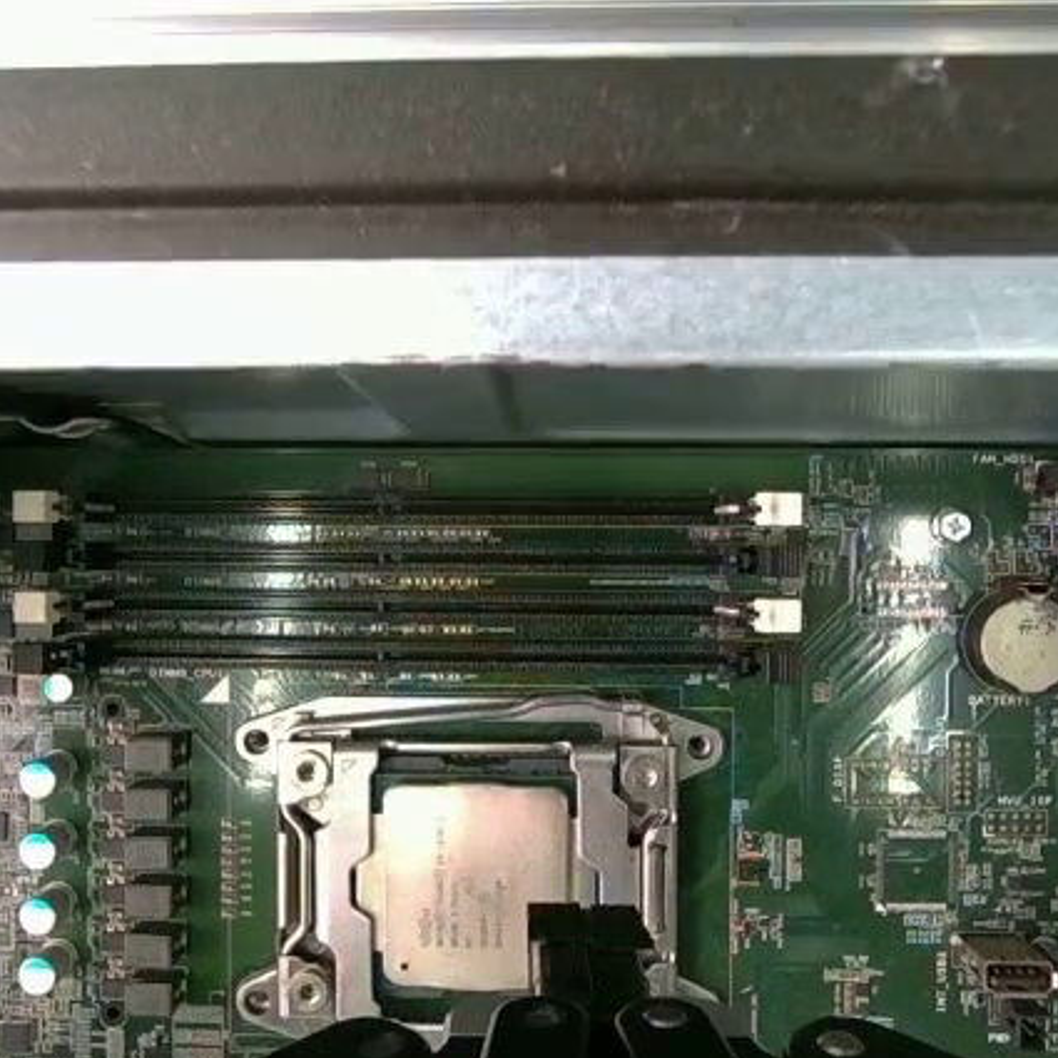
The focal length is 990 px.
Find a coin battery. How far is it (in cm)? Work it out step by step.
Position in the image: (1021, 641)
Edge pixels: (1020, 583), (1020, 693)
Span in the image = 693 - 583 = 110 px
True span ~ 2.2 cm
Depth = focal length * true span / span in the image = 990 * 2.2 / 110 = 19.8 cm
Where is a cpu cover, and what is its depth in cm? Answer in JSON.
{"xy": [307, 852], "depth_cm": 20.6}
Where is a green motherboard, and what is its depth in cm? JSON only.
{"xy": [884, 777], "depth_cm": 20.6}
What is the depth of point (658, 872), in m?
0.20
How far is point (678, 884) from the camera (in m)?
0.21
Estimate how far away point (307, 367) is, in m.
0.06
